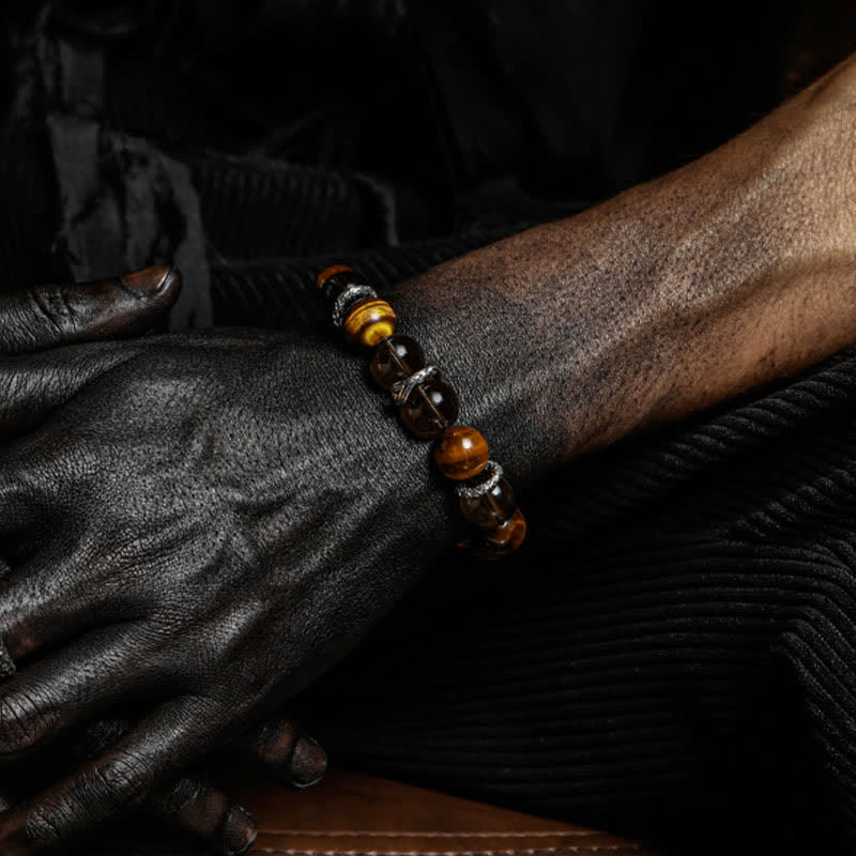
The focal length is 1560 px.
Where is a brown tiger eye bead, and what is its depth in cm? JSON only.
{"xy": [430, 410], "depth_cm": 32.3}
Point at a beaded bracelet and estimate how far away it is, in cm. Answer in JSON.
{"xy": [427, 410], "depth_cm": 32.3}
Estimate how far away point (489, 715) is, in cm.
35.9
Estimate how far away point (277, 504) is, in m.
0.319
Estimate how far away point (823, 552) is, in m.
0.321
